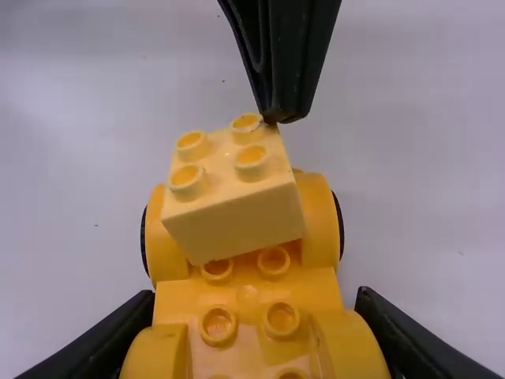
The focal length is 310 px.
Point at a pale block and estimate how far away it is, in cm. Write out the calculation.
Pixel: (235, 215)
Edge pixels: (163, 205), (292, 171)
Size in pixels = √((292 − 163)² + (205 − 171)²) = 133 px
Actual size ≈ 3.2 cm
Depth = focal length × actual size ÷ size in pixels = 310 × 3.2 ÷ 133 = 7.5 cm
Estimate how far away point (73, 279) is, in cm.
11.2
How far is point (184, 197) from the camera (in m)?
0.074
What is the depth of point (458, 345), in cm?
9.4
